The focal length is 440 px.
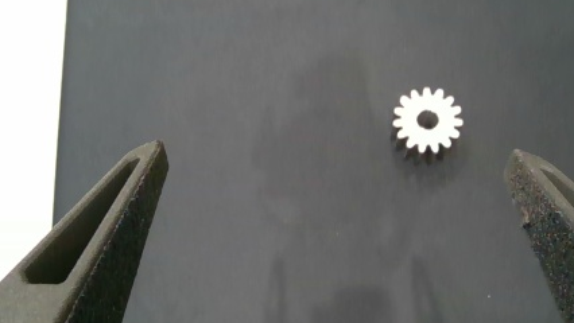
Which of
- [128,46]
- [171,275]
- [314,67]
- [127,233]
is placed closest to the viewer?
[127,233]

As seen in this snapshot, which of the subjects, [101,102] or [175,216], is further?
[101,102]

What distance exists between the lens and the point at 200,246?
0.357 m

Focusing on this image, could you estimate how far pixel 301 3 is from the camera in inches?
15.72

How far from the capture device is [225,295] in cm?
34.4

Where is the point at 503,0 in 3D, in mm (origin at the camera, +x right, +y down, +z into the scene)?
(186, -139, 372)

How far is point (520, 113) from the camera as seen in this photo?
345 mm

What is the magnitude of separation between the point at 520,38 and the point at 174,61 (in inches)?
11.85

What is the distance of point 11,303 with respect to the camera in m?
0.073

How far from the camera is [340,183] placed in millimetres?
353

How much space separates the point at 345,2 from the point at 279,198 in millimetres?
186

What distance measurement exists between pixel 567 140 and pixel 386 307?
19.4 centimetres

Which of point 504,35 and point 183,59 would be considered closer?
point 504,35

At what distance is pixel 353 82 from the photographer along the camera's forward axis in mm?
373

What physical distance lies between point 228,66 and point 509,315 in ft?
0.995

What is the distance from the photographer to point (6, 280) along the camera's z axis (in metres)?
0.076

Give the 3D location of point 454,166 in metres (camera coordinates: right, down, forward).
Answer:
(0.133, 0.004, 0.342)

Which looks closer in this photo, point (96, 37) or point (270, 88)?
point (270, 88)

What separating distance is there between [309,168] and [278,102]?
65 millimetres

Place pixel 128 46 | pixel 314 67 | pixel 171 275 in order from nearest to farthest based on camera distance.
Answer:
pixel 171 275, pixel 314 67, pixel 128 46

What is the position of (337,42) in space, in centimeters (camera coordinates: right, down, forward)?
(4.4, -10.4, 38.4)

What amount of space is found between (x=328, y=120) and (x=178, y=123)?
5.15 inches

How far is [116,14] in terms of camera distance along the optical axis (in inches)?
16.69
